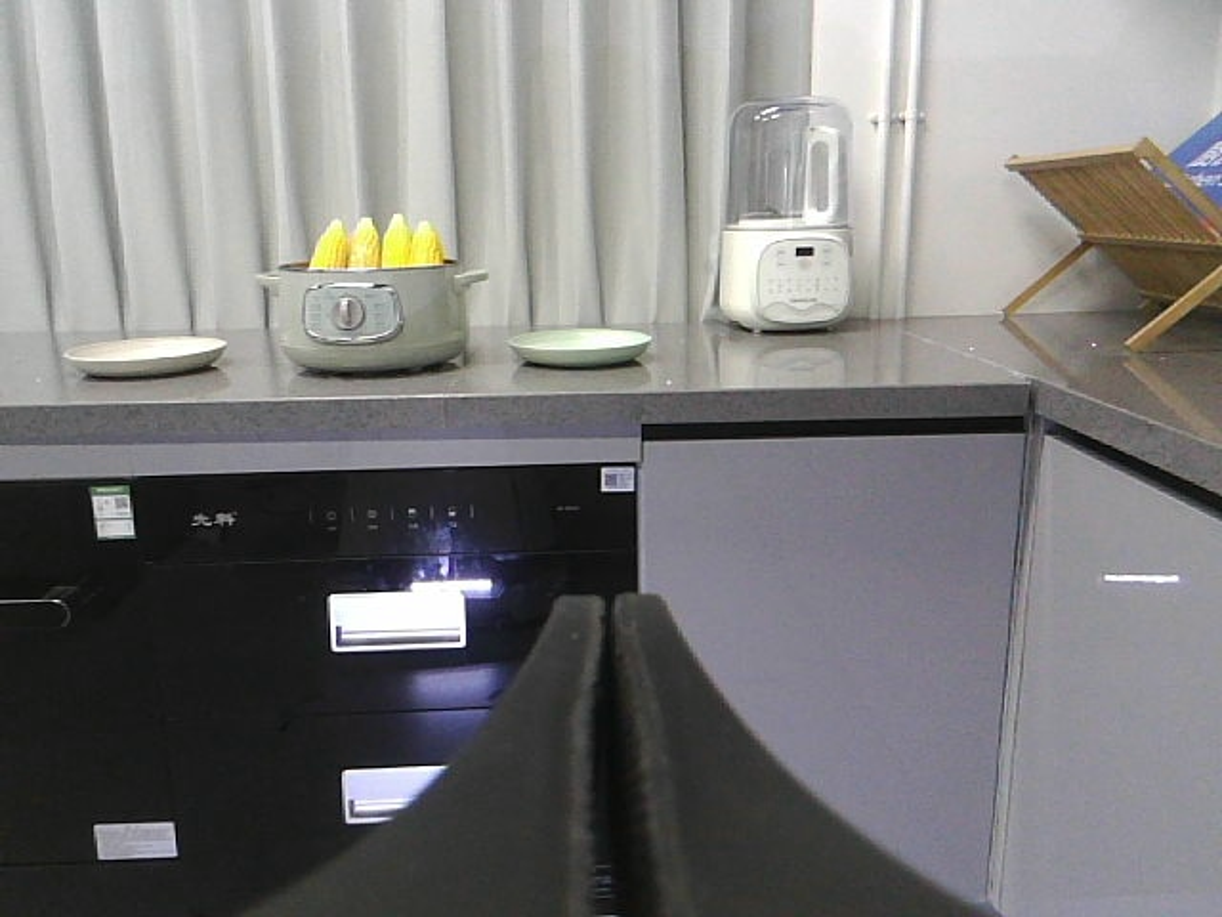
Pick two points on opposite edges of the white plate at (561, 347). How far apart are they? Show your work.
True size ≈ 17.5 cm
Edge pixels: (514, 347), (646, 347)
Size in pixels = 646 − 514 = 132 px
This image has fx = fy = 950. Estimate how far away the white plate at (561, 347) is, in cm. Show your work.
Distance from the camera = focal length × true size ÷ size in pixels = 950 × 17.5 ÷ 132 = 125.9 cm
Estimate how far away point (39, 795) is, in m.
1.197
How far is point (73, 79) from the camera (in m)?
1.591
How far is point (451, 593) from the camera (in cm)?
116.0
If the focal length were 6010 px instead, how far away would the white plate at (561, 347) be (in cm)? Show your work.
Distance from the camera = focal length × true size ÷ size in pixels = 6010 × 17.5 ÷ 132 = 796.8 cm
